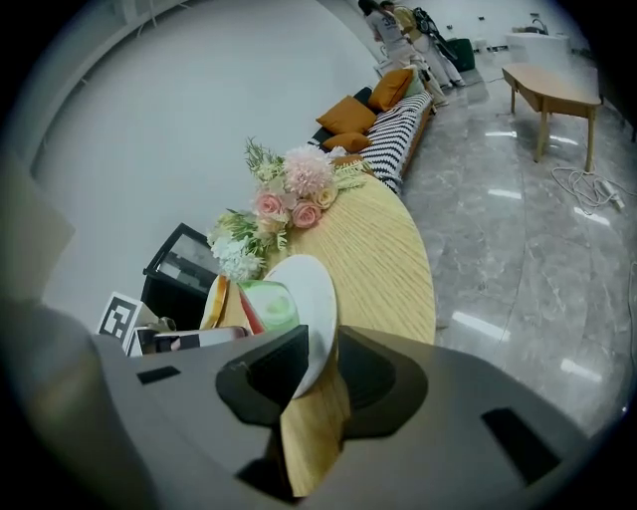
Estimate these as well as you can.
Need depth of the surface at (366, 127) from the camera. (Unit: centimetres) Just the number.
105
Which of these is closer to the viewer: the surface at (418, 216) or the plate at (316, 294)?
plate at (316, 294)
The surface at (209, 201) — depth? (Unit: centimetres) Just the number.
86
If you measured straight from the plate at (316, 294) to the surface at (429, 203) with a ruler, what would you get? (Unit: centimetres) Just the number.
101
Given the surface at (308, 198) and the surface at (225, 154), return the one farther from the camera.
surface at (225, 154)
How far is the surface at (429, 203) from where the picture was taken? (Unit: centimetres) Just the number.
80
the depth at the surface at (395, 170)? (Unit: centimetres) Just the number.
76
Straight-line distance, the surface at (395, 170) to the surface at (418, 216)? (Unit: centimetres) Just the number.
31
